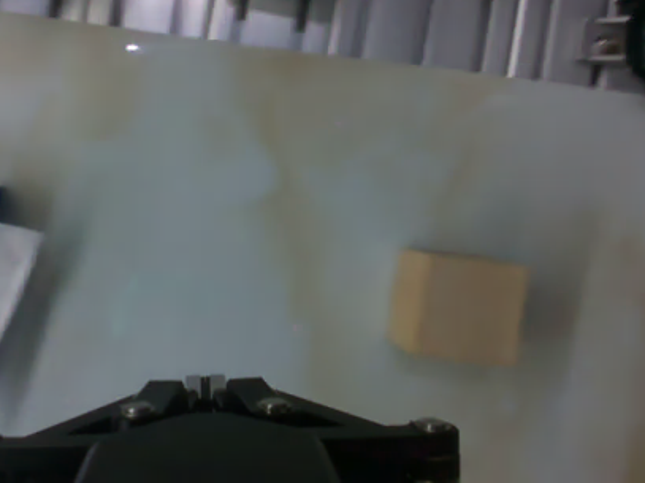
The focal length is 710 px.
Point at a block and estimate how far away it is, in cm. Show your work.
Pixel: (458, 293)
Opposite edges: (392, 298), (522, 317)
Span in pixels = √((522 − 392)² + (317 − 298)²) = 131 px
Actual span ≈ 7.7 cm
Depth = focal length × actual span / span in pixels = 710 × 7.7 / 131 = 41.7 cm
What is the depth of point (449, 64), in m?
0.476
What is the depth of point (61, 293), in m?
0.462
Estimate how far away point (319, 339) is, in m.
0.468
